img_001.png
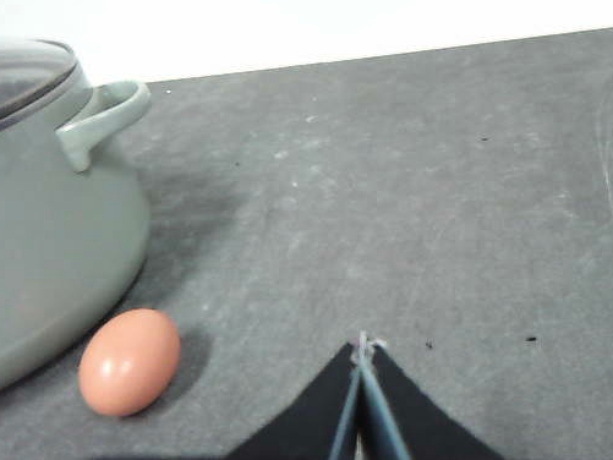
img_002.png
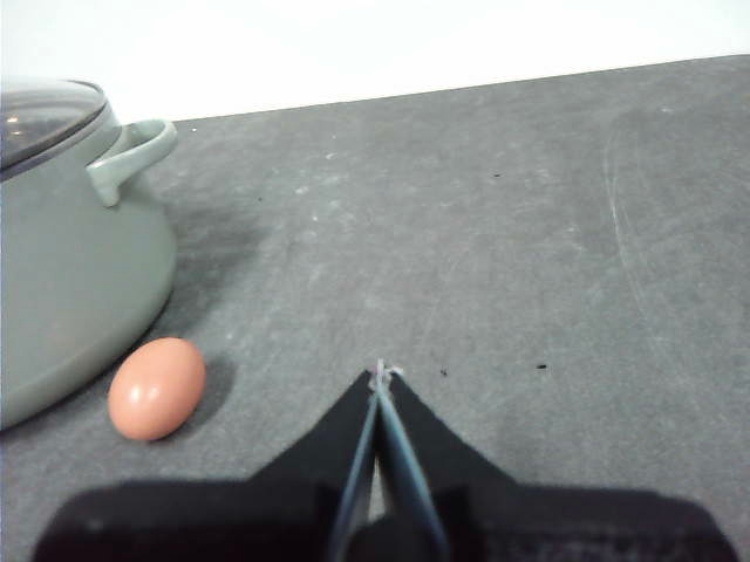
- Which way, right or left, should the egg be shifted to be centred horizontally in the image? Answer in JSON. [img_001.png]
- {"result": "right"}
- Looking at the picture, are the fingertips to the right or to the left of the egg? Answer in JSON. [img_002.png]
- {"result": "right"}
